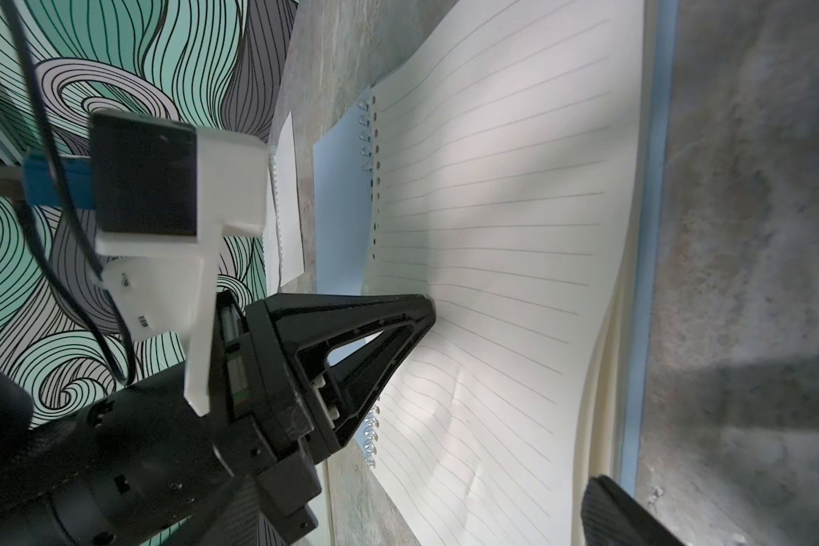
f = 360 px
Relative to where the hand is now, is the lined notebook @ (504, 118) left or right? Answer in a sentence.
The side of the gripper that the lined notebook @ (504, 118) is on is the right.

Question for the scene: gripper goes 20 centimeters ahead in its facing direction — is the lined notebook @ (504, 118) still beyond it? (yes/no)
no

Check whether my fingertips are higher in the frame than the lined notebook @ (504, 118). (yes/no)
No.

